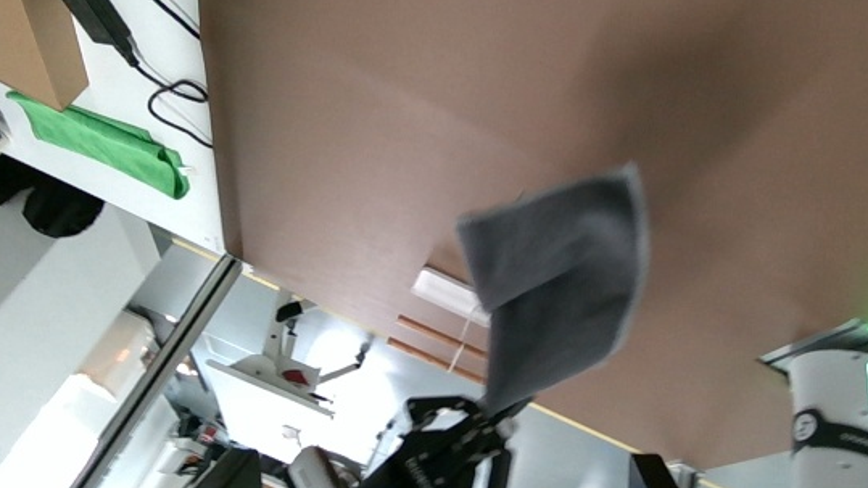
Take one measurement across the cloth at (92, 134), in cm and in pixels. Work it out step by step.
Physical size ≈ 34.7 cm
Opposite edges: (8, 98), (182, 174)
Size in the image = √((182 - 8)² + (174 - 98)²) = 190 px
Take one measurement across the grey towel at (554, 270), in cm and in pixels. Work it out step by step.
Physical size ≈ 15.7 cm
Opposite edges: (532, 199), (585, 368)
Size in the image = √((585 - 532)² + (368 - 199)²) = 177 px
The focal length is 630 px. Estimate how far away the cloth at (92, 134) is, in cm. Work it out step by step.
Depth = focal length × physical size / size in the image = 630 × 34.7 / 190 = 115.1 cm
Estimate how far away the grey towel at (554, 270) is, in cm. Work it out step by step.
Depth = focal length × physical size / size in the image = 630 × 15.7 / 177 = 55.9 cm
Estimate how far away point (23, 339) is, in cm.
237.6
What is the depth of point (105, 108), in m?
1.034
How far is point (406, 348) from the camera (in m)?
1.456
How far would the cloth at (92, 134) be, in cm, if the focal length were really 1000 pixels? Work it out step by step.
Depth = focal length × physical size / size in the image = 1000 × 34.7 / 190 = 182.6 cm
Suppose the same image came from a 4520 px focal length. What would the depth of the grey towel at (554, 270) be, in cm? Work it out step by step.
Depth = focal length × physical size / size in the image = 4520 × 15.7 / 177 = 400.9 cm
